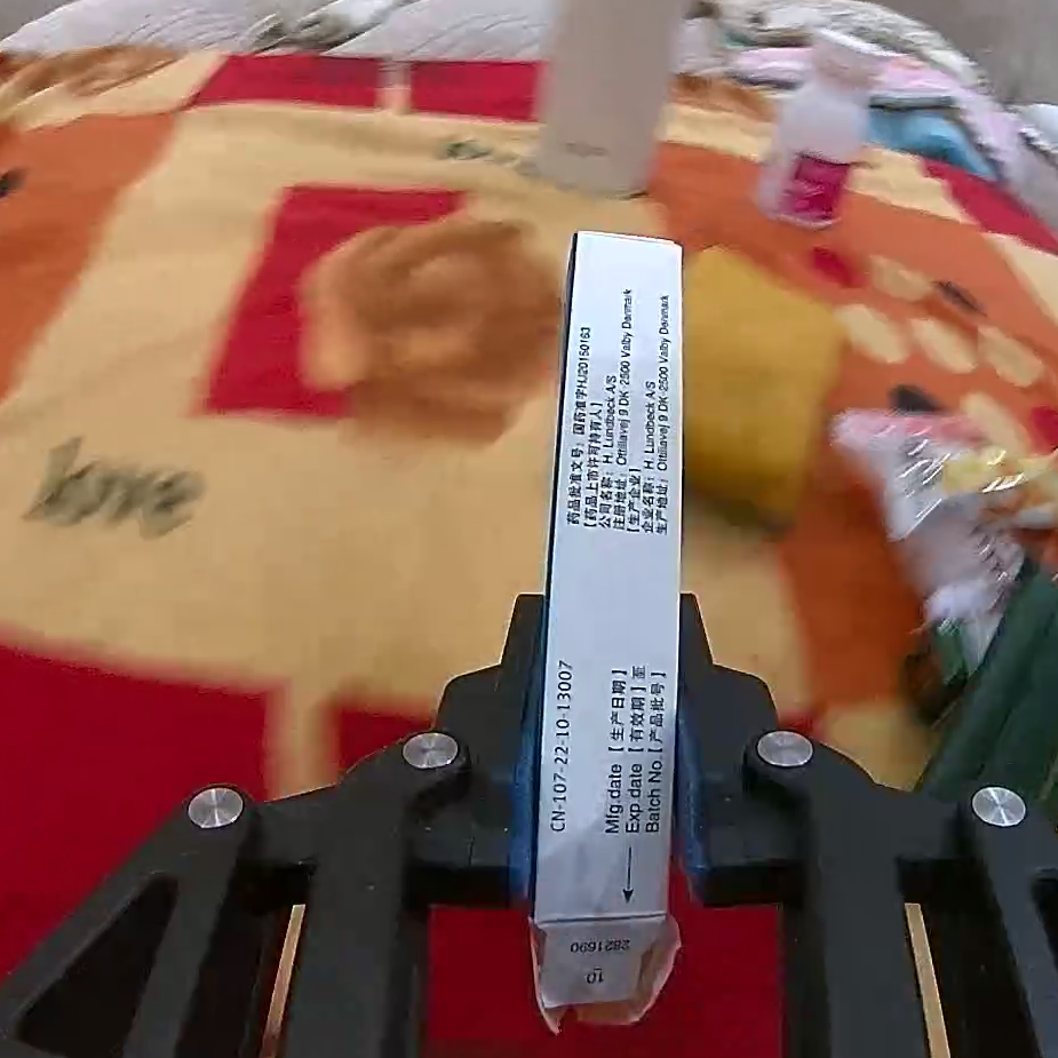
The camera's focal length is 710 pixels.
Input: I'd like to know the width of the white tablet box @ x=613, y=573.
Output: About 1.8 centimeters.
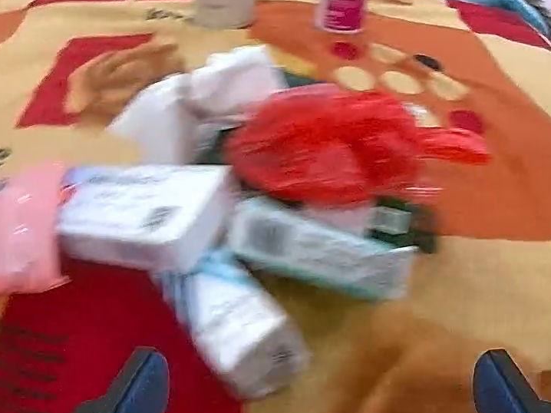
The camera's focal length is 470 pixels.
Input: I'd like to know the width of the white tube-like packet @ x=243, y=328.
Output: About 3.2 centimeters.
